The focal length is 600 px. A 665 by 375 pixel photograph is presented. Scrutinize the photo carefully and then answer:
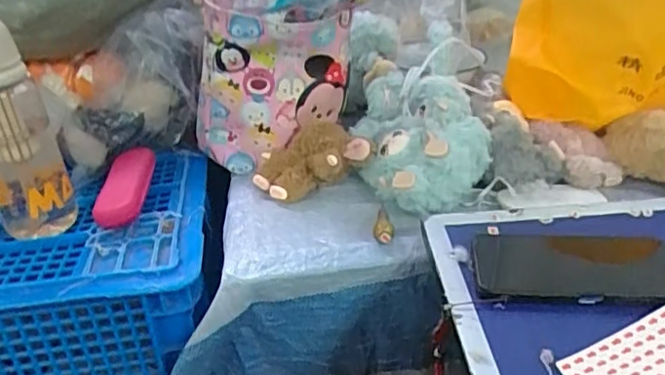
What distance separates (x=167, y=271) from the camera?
57.6 centimetres

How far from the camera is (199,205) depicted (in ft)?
2.219

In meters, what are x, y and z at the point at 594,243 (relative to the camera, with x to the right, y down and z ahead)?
(0.227, 0.049, 0.522)

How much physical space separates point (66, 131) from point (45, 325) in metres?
0.260

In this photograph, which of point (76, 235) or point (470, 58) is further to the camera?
point (470, 58)

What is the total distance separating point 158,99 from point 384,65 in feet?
0.958

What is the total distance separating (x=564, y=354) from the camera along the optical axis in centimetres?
43.8

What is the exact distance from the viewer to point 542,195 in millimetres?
633

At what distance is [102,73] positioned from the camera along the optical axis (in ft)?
2.446

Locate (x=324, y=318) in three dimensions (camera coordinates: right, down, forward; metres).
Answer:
(-0.008, 0.130, 0.598)

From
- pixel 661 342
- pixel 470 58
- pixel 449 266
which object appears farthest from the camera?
pixel 470 58

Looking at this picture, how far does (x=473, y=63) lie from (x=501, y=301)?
41.5 centimetres

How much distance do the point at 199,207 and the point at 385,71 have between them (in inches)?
11.62

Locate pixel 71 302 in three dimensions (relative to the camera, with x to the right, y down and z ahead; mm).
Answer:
(-245, 107, 565)

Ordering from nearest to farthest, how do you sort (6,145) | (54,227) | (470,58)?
(6,145) → (54,227) → (470,58)

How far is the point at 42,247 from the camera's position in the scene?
626mm

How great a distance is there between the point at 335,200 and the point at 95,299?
269mm

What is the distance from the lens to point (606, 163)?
0.669 meters

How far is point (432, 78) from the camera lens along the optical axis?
700 mm

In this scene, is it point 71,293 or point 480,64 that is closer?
point 71,293

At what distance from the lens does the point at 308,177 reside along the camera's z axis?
25.92 inches

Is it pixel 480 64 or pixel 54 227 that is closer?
pixel 54 227

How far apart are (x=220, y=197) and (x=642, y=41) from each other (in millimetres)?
535
